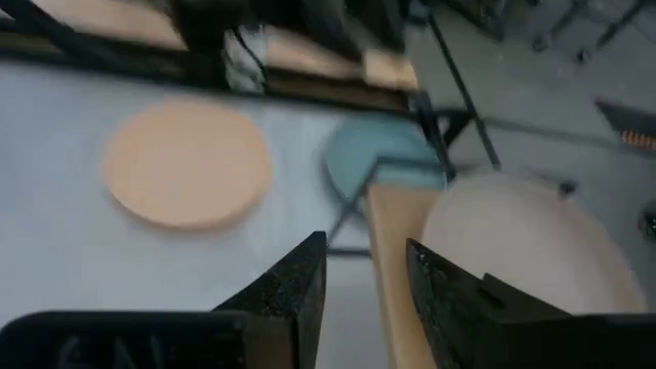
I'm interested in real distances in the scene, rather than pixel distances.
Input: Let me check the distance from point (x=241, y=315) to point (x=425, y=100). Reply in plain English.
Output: 0.582 m
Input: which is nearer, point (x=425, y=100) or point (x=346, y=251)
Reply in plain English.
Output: Point (x=346, y=251) is nearer the lens.
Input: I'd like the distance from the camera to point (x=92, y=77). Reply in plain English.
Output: Point (x=92, y=77) sits about 0.426 m away.
